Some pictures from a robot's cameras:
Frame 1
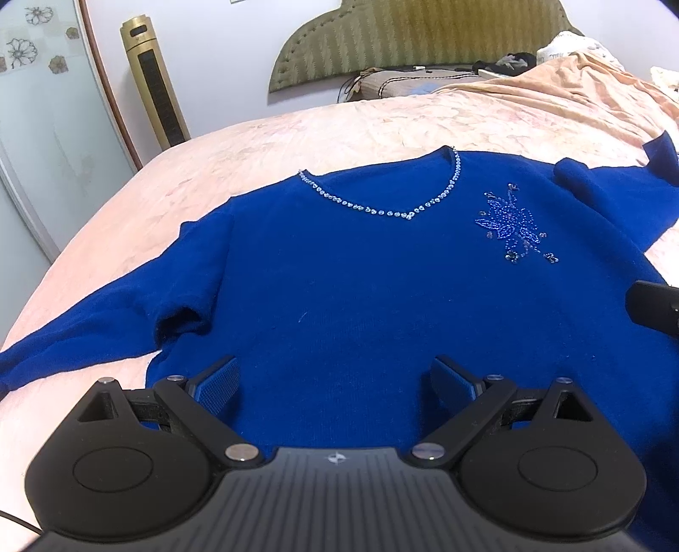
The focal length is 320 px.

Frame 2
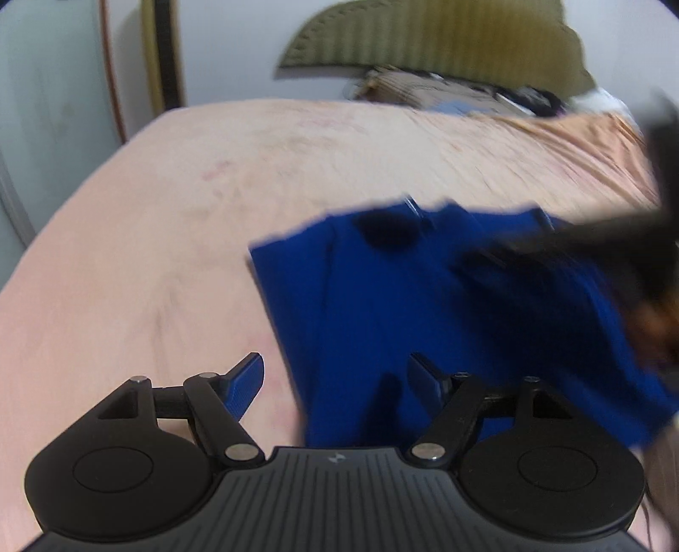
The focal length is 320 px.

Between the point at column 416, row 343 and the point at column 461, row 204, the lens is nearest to the point at column 416, row 343.
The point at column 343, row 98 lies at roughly 1.263 m from the camera.
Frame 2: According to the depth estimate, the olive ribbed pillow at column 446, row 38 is 1.086 m from the camera.
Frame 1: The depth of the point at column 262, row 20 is 1.013 m.
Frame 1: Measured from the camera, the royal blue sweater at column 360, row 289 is 0.214 m away.
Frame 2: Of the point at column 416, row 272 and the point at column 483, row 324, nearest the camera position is the point at column 483, row 324.
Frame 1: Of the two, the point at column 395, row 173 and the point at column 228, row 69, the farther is the point at column 228, row 69.
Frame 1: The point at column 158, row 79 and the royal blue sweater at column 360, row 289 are 1.263 m apart.
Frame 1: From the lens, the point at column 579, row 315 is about 0.162 m away.
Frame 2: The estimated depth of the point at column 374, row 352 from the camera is 0.190 m.
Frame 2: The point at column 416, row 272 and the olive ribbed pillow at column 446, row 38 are 1.476 m apart.
